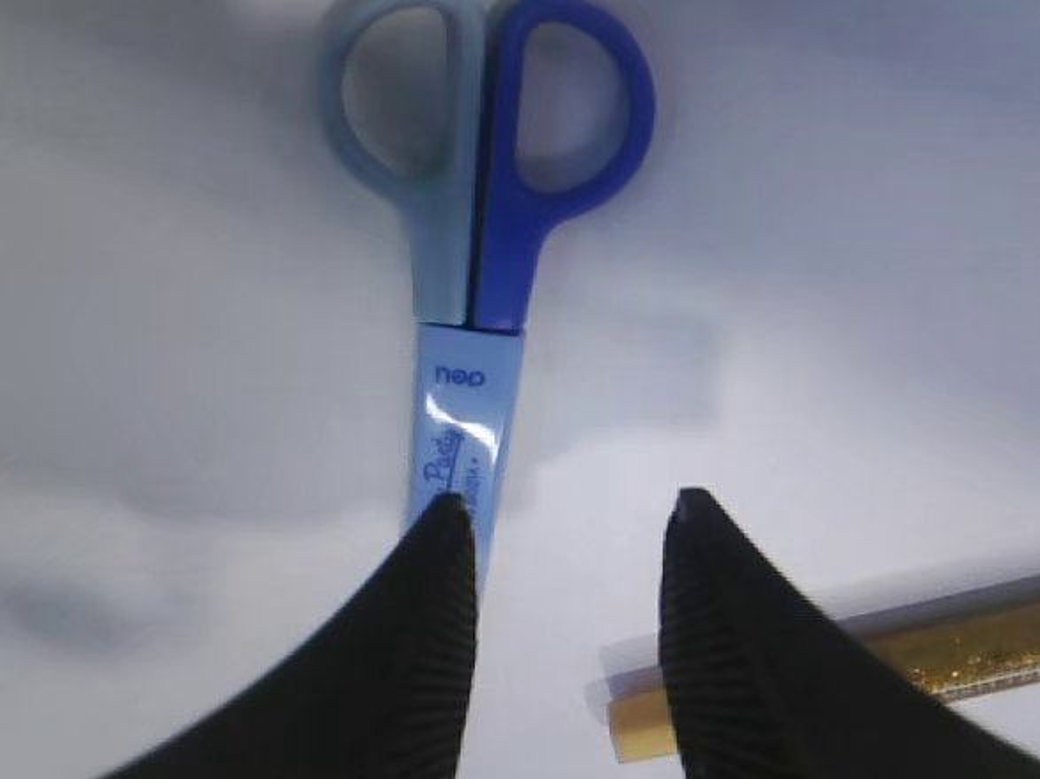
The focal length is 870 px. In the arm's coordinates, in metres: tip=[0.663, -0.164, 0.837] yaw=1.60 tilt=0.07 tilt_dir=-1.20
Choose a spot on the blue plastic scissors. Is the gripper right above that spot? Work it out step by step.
Blue plastic scissors: at (475, 209)
Where the gripper would land: (570, 380)
Gap right in the picture ≈ -0.016 m
Gap up in the picture ≈ 0.031 m
Picture right, in the arm's axes = (cos(yaw), sin(yaw)) = (cos(1.60), sin(1.60)) = (-0.029, 1.000)
Picture up, in the arm's axes = (-sin(yaw), cos(yaw)) = (-1.000, -0.029)
Move = gap right × picture right + gap up × picture up = -0.016 × (-0.029, 1.000) + 0.031 × (-1.000, -0.029) = (-0.031, -0.017) m
New position = tip + move = (0.663, -0.164) + (-0.031, -0.017) = (0.632, -0.181) m
Length of the move = √((-0.031)² + (-0.017)²) = 0.035 m
Lined up (within 0.02 m)? 0.035 ≥ 0.02, so no
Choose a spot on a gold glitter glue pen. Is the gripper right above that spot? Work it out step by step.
Gold glitter glue pen: at (955, 643)
Where the gripper would land: (570, 380)
Gap right in the picture ≈ 0.074 m
Gap up in the picture ≈ -0.047 m
Picture right, in the arm's axes = (cos(yaw), sin(yaw)) = (cos(1.60), sin(1.60)) = (-0.029, 1.000)
Picture up, in the arm's axes = (-sin(yaw), cos(yaw)) = (-1.000, -0.029)
Move = gap right × picture right + gap up × picture up = 0.074 × (-0.029, 1.000) + (-0.047) × (-1.000, -0.029) = (0.045, 0.075) m
New position = tip + move = (0.663, -0.164) + (0.045, 0.075) = (0.708, -0.089) m
Length of the move = √(0.045² + 0.075²) = 0.087 m
Lined up (within 0.02 m)? 0.087 ≥ 0.02, so no
